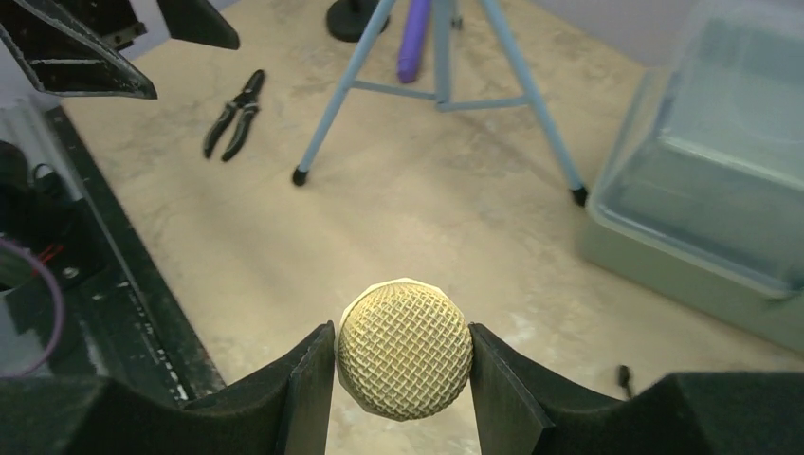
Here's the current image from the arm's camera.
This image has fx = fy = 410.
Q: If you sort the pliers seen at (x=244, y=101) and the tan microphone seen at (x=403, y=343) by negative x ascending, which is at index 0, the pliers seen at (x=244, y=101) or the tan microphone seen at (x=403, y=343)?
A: The tan microphone.
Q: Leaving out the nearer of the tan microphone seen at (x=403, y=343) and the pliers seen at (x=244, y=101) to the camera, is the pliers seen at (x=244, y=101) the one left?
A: Yes.
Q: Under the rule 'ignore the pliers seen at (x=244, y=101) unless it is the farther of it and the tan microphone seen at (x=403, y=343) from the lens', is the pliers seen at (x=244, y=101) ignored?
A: No.
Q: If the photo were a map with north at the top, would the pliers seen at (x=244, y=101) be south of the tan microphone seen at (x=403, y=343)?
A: No.
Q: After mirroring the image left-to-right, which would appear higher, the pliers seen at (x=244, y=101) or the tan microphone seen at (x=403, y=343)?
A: The pliers.
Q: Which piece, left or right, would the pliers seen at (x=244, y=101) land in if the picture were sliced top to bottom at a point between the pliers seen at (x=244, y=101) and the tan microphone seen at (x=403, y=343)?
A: Left.
